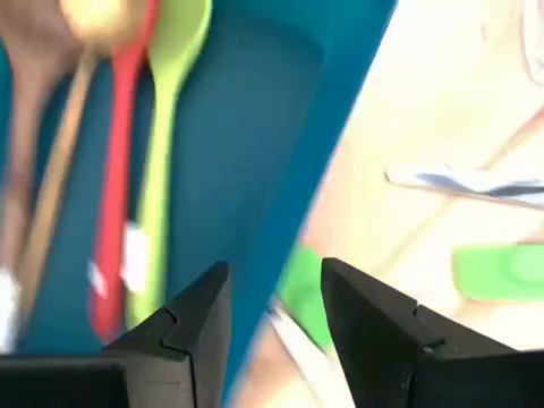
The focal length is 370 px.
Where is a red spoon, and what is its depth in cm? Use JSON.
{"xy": [128, 56], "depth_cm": 19.1}
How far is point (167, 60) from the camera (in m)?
0.190
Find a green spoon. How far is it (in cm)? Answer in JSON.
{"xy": [184, 20], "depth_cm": 18.7}
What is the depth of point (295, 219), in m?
0.199
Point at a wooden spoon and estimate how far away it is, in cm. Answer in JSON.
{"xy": [43, 45], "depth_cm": 19.4}
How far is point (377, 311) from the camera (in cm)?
7.1
